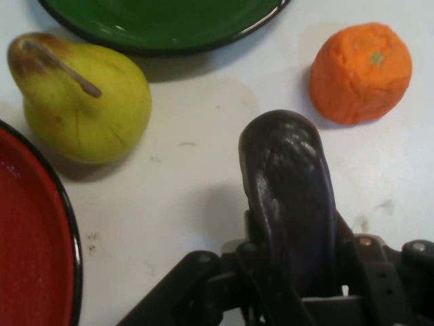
i wonder if the yellow-green pear @ x=84, y=101 is wider than 0.03 m
Return a boolean. true
Give an estimate of the distance between the yellow-green pear @ x=84, y=101 and the red plate @ x=33, y=237. about 0.104 m
Find the distance between the eggplant @ x=291, y=196 and the camera. about 0.159 m
Camera-wise, the orange @ x=361, y=73 or the green plate @ x=163, y=24, which is closer? the orange
